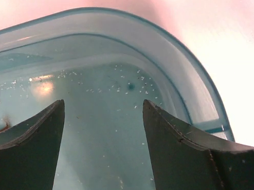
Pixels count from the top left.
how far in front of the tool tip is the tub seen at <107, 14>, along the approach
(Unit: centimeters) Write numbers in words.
eight centimetres
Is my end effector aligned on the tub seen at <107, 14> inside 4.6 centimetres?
yes
